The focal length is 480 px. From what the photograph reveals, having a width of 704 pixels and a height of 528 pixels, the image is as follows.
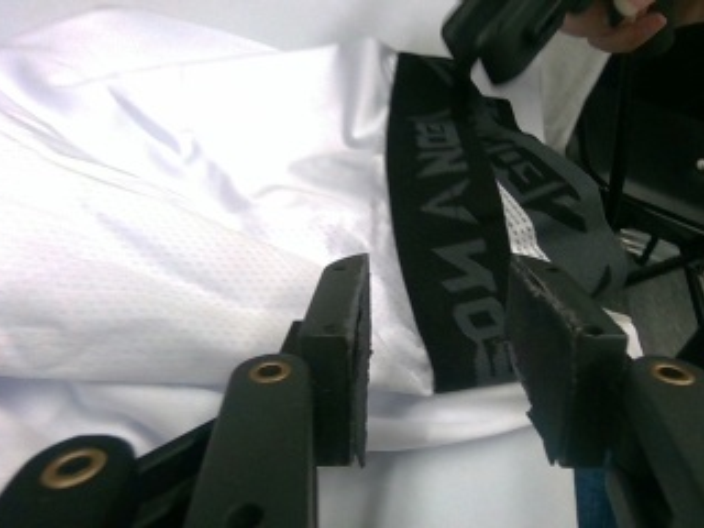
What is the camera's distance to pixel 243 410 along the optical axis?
0.206 feet

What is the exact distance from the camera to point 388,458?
5.18 inches

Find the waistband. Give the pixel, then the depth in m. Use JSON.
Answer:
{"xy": [460, 254], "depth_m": 0.146}

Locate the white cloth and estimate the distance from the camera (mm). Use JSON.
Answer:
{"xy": [150, 221], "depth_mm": 120}

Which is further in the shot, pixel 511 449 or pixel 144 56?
pixel 144 56

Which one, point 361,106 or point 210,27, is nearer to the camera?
point 361,106

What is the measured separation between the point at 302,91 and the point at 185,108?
0.051 meters

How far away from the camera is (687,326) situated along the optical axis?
1063 mm

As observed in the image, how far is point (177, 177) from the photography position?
0.173m

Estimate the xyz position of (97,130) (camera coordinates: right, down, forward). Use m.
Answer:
(-0.089, -0.047, 0.177)

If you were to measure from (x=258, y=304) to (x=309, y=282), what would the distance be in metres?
0.015

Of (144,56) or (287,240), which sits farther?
(144,56)

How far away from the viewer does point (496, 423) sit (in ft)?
0.456

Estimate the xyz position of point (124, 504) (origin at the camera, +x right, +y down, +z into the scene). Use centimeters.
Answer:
(-2.5, 2.7, 5.6)

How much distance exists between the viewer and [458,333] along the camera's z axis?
0.136 meters

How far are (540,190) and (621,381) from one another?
10.1cm

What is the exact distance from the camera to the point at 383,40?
0.295 metres

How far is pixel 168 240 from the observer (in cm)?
12.7

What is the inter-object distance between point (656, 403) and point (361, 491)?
0.286 feet
